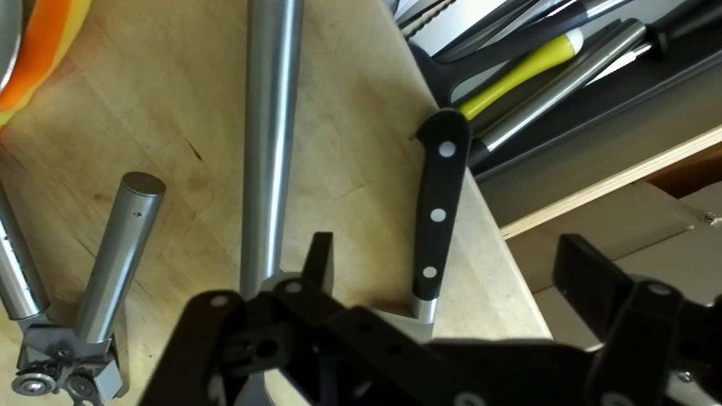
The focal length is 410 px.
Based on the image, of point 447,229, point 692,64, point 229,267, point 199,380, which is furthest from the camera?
point 692,64

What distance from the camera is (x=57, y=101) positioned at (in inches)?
7.91

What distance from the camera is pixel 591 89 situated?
0.352 meters

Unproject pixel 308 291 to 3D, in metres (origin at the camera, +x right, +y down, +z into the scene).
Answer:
(-0.015, 0.024, 0.114)

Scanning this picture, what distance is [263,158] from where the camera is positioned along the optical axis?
0.615 feet

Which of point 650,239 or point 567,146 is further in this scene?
point 650,239

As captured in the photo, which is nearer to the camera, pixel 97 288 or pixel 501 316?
pixel 97 288

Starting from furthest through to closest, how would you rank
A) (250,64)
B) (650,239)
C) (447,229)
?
(650,239)
(447,229)
(250,64)

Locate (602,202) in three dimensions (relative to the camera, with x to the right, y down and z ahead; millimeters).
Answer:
(637, -4, 1104)

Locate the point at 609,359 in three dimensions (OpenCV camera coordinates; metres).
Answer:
(0.048, 0.030, 0.081)

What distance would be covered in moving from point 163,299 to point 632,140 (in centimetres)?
36.3

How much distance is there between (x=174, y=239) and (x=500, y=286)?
18.6cm

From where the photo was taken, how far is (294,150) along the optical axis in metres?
0.207

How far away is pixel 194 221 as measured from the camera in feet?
0.744

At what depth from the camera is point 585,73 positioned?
0.336m

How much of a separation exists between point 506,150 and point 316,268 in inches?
11.08

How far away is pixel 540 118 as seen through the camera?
0.357 metres

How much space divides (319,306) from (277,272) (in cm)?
11.3

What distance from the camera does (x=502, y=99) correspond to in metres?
0.359

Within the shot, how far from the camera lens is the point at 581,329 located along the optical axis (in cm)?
82.2

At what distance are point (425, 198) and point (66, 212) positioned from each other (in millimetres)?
195

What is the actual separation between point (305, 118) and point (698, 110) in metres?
0.315

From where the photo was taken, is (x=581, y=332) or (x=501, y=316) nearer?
(x=501, y=316)
